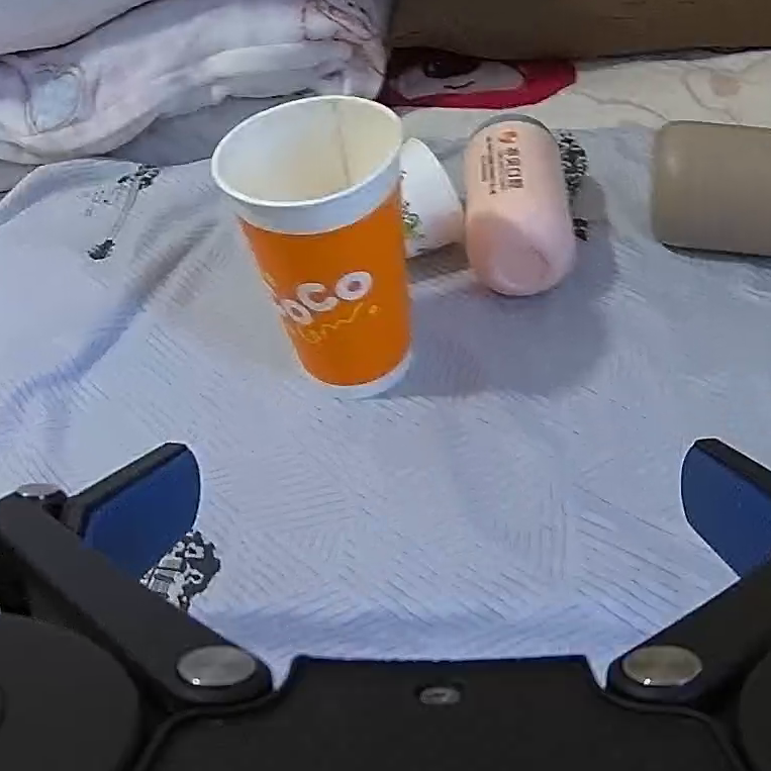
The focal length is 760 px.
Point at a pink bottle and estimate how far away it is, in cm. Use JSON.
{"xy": [516, 204], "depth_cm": 39.8}
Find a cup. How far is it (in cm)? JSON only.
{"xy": [309, 173], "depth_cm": 36.3}
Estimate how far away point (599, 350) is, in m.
0.391
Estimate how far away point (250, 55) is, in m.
0.542
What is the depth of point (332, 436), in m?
0.367
